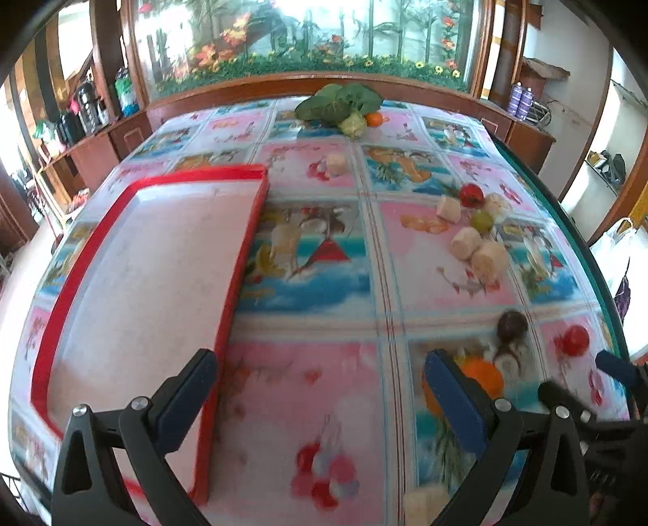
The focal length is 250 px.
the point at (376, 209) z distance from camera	23.7 cm.
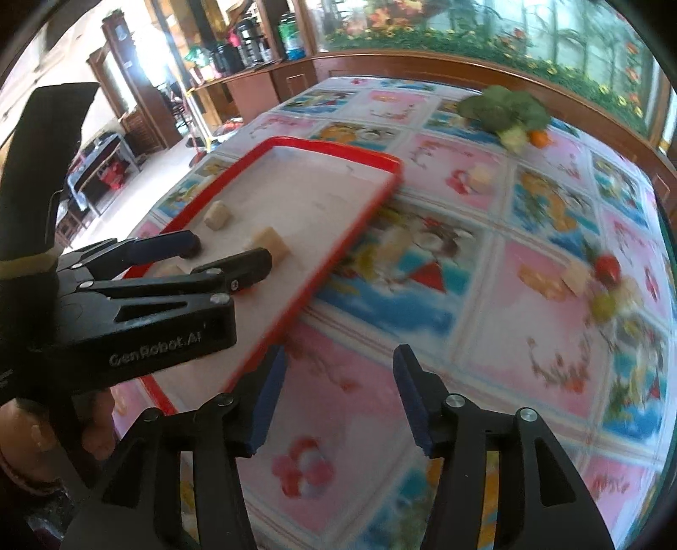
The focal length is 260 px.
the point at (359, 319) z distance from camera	18.3 cm.
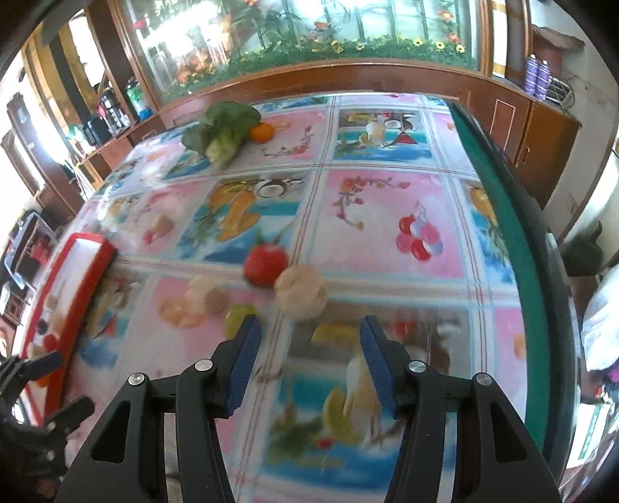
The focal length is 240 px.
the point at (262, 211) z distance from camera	22.5 cm.
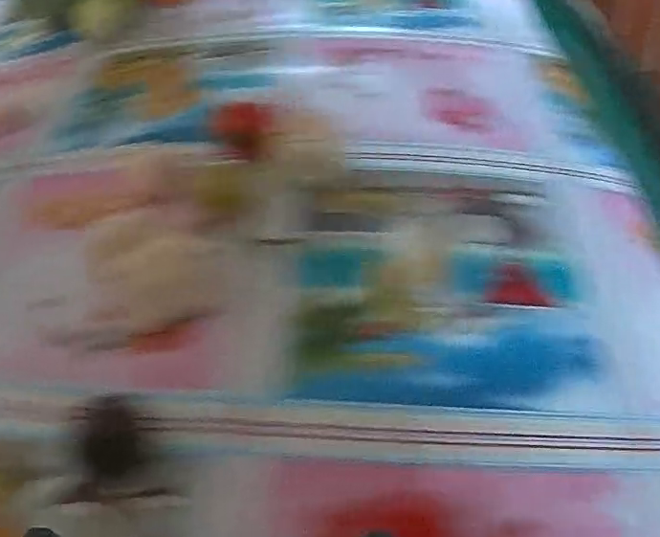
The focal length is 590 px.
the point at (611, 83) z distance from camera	35.5 cm.
